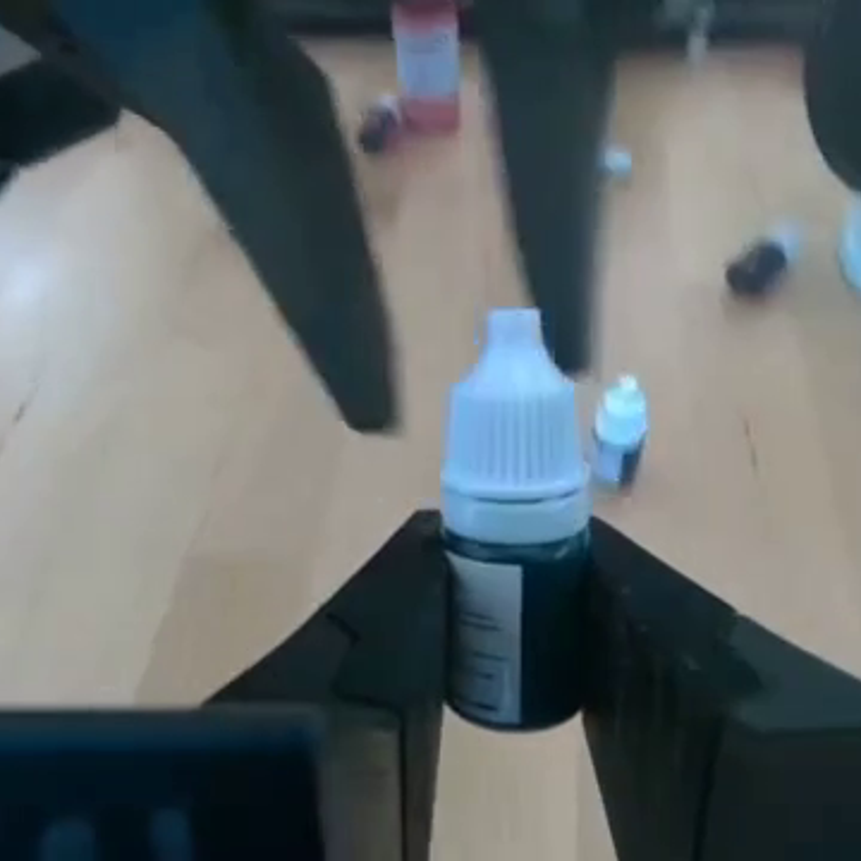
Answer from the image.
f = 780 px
A gripper closing on the dark food coloring bottle at (517, 474) needs an opening of about 0.7 inches.
Between the taller red bottle at (426, 92) and the dark food coloring bottle at (517, 474), the more distant from the lens is the taller red bottle.
End to end, the dark food coloring bottle at (517, 474) spans about 2.0 inches.
